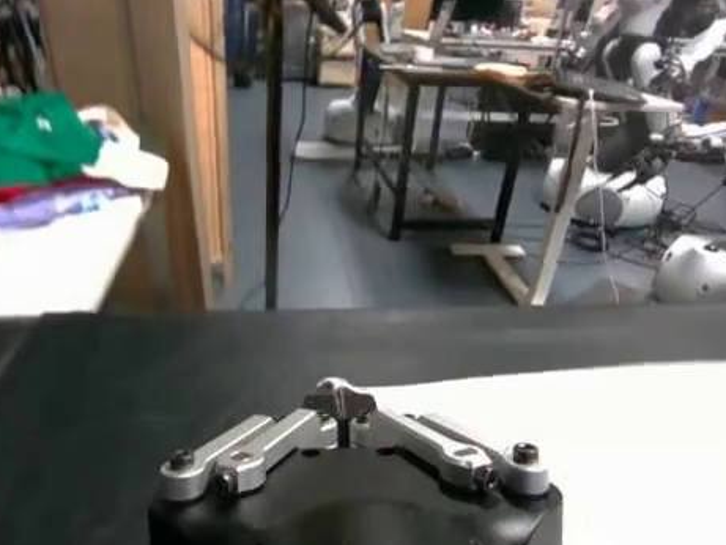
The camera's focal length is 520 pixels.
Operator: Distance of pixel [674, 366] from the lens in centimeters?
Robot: 44.2 cm
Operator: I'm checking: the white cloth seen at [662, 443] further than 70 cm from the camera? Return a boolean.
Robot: false
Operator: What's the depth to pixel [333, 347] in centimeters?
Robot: 41.8 cm
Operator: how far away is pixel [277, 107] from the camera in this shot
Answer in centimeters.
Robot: 118.8 cm
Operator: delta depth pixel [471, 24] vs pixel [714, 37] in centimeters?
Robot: 127.9 cm
